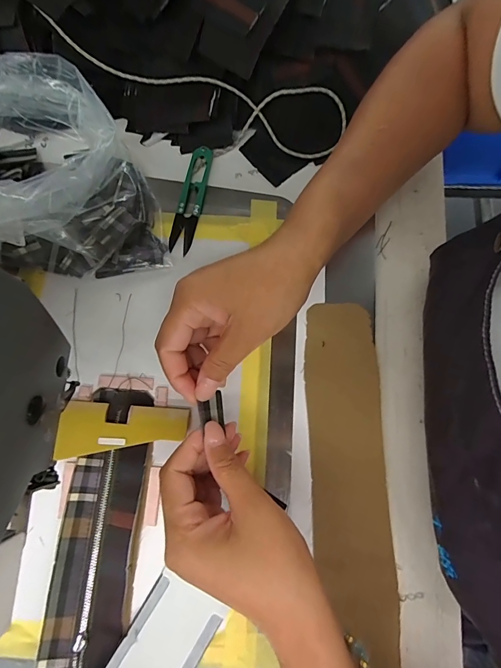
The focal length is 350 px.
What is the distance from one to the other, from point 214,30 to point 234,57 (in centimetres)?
2.6

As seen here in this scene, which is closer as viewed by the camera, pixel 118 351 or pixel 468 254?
pixel 468 254

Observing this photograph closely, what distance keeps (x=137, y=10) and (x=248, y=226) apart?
0.208m

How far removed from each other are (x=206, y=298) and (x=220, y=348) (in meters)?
0.034

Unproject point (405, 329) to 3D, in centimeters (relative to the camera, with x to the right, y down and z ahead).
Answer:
(13.8, -0.4, 31.6)

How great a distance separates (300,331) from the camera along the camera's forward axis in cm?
31.1

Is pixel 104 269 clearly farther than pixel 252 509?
Yes

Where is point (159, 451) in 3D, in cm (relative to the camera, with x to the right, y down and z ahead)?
(-7.5, 9.6, 29.0)

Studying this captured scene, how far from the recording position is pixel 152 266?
1.039 ft

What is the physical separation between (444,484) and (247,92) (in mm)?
356

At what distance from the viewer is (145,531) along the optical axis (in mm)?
277

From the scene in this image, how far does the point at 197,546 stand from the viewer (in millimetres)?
193

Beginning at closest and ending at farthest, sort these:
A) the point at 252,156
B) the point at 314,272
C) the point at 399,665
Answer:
the point at 314,272
the point at 399,665
the point at 252,156

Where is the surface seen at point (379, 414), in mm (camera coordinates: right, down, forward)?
(107, 67, 294)

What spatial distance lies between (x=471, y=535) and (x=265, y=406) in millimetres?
157

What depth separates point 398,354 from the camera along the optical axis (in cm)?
31.1

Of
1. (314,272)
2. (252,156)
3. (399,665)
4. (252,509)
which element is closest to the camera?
(252,509)

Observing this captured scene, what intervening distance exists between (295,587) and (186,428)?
0.455ft

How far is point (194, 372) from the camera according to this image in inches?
9.98

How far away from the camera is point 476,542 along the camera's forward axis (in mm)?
203

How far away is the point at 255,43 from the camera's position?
0.959 feet

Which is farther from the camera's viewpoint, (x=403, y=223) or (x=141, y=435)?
(x=403, y=223)

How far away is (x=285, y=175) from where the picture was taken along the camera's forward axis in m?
0.339
